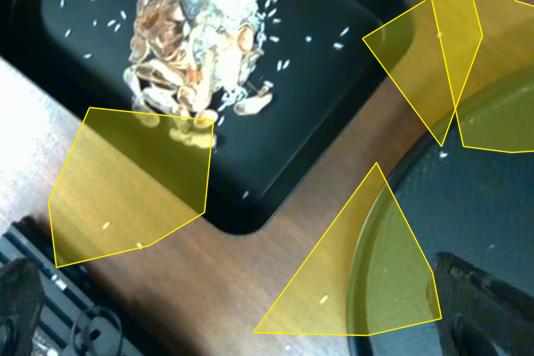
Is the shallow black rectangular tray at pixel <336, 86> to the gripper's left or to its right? Right.
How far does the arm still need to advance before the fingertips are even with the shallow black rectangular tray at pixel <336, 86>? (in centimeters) Around 19.9 centimeters.
